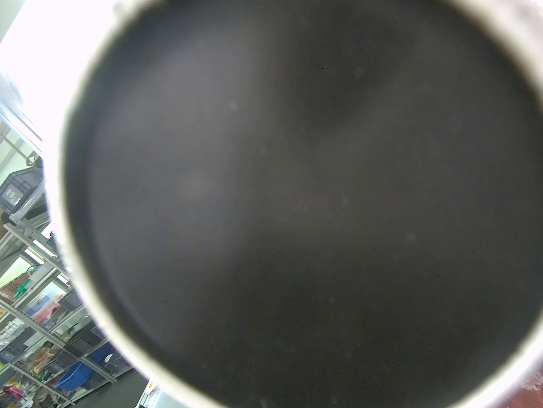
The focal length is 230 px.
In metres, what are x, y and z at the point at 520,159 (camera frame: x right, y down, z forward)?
(0.042, -0.007, 0.037)

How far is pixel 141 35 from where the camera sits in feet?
0.130

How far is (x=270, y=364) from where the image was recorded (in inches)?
2.68

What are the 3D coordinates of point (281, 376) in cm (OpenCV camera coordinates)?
(0.3, 4.4, 6.2)

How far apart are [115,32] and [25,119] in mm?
908

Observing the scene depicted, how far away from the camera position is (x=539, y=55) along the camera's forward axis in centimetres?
3.8

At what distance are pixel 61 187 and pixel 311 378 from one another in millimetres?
60

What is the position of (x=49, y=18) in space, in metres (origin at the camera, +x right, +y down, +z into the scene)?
(-0.521, -0.407, 0.559)

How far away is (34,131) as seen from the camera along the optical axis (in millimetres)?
657

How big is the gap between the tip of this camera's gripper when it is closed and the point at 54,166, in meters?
0.087

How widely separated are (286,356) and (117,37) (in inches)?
2.56

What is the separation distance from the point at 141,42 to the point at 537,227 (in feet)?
0.241

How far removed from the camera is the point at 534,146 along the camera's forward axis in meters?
0.036

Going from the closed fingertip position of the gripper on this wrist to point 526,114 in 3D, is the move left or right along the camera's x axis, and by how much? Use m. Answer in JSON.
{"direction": "right", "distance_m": 0.040}

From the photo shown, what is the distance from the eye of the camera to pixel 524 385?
258 mm

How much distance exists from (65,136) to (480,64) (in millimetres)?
71

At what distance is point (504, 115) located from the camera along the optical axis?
0.122 ft

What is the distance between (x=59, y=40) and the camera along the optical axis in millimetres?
574

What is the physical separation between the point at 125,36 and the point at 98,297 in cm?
4.9

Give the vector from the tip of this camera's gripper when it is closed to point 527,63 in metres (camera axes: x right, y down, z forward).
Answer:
(0.039, -0.072, -0.058)

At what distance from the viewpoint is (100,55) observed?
3.9 cm
